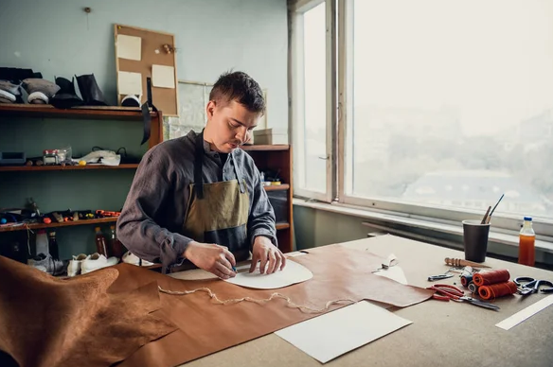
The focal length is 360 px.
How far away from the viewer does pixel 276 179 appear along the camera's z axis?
3090 millimetres

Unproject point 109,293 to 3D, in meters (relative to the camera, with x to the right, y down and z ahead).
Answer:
(-0.47, 0.31, 1.01)

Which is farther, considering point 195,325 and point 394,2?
point 394,2

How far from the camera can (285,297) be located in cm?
104

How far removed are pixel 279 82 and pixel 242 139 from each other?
2265 mm

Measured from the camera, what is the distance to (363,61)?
2.89 m

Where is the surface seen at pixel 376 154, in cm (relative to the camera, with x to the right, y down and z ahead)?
(77, -22, 279)

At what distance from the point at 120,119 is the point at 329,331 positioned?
2404 mm

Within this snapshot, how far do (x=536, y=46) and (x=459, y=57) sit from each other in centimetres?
43

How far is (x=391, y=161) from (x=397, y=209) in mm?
367

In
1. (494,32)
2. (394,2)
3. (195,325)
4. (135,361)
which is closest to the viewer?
(135,361)

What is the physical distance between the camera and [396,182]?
2625 mm

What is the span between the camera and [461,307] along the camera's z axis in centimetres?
100

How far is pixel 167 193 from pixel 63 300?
25.9 inches

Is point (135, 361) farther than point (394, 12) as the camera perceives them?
No

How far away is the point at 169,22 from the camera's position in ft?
9.62

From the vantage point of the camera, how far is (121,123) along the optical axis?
108 inches

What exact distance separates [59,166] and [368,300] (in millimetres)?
2106

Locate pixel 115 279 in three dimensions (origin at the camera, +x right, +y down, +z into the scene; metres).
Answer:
(-0.49, 0.30, 1.11)

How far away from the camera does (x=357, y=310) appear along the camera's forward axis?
969 millimetres

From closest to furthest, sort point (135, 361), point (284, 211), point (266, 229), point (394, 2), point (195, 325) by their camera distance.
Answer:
point (135, 361) < point (195, 325) < point (266, 229) < point (394, 2) < point (284, 211)

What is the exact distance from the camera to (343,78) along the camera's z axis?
2963mm
